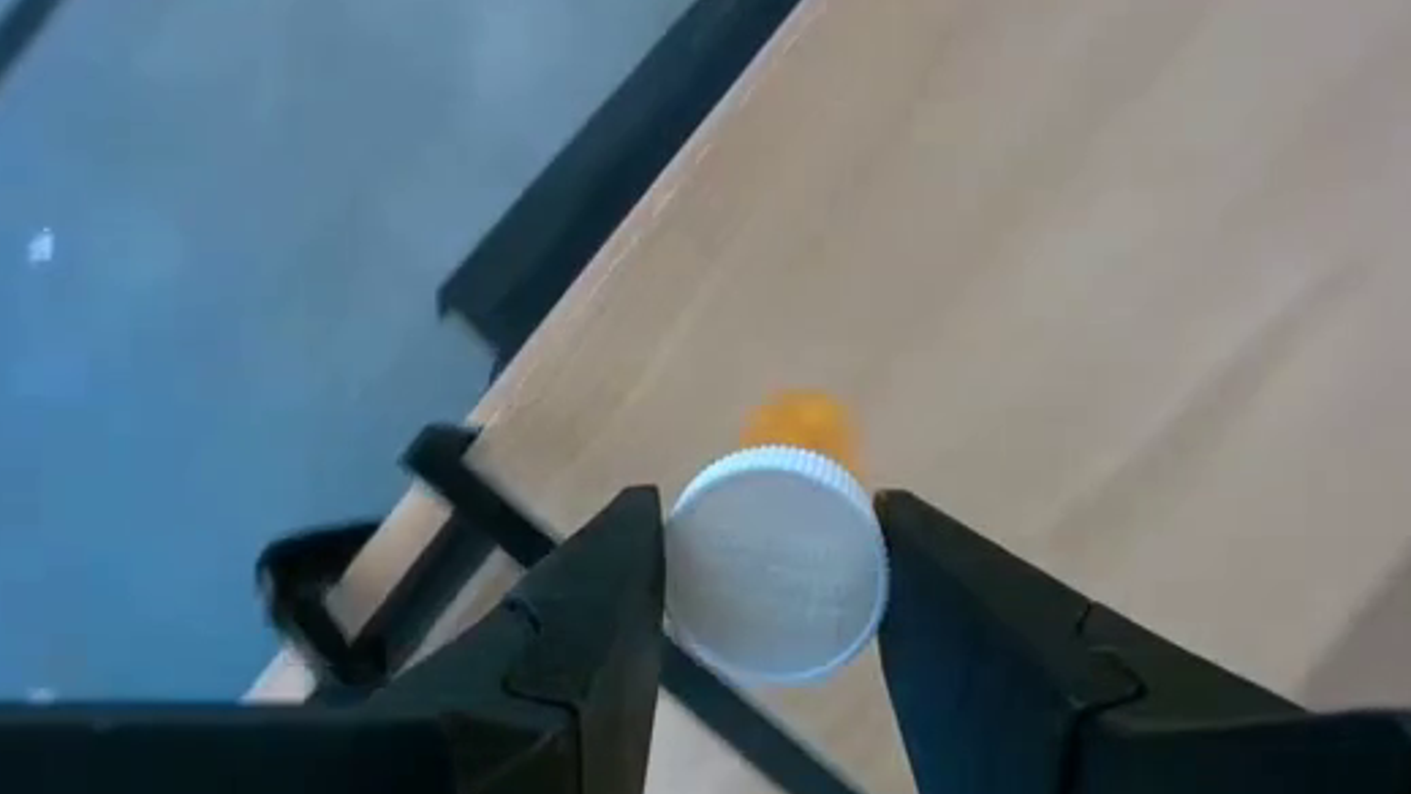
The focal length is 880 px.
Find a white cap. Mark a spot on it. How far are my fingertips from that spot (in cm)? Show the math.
Where the fingertips would meet: pixel (783, 534), depth ≈ 11.0 cm
White cap: pixel (778, 561), depth ≈ 9.7 cm
Ahead = object depth - fingertip depth = 9.7 - 11.0 = -1.3 cm
Right of the fingertips ≈ -0.2 cm
Down from the fingertips ≈ 0.1 cm
Total distance = √(ahead² + right² + down²) = √((-1.3)² + (-0.2)² + 0.1²) = 1.3 cm
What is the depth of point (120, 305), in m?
1.320
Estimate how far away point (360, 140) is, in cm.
129.0
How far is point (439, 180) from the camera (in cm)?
126.9
